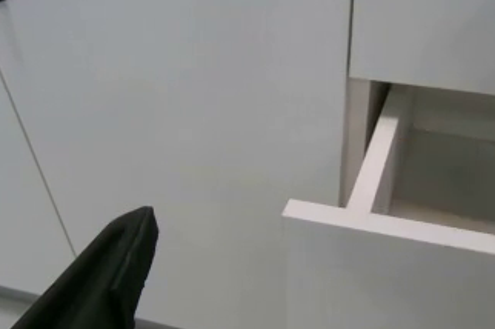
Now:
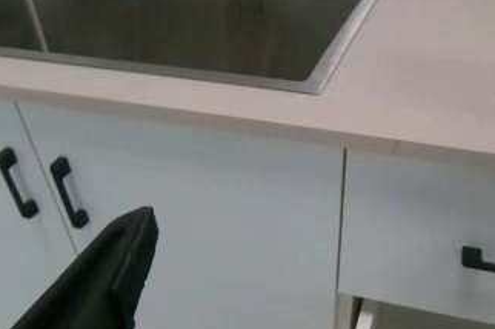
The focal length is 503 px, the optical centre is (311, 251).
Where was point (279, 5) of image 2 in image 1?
out of view
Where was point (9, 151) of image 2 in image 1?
out of view
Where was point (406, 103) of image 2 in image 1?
out of view
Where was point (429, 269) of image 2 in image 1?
[486, 7]
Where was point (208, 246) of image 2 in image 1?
[167, 15]
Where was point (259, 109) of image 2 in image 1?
out of view
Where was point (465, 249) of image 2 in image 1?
out of view
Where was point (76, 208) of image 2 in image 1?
out of view
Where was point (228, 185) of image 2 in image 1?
out of view
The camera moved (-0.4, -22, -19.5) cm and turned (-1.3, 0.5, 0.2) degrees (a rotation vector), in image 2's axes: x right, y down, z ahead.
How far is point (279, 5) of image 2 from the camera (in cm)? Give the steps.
Same point in image 1: out of view, so can't triangulate
Depth: about 84.5 cm
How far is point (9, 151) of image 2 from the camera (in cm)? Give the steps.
Same point in image 1: out of view, so can't triangulate
Depth: about 62.7 cm
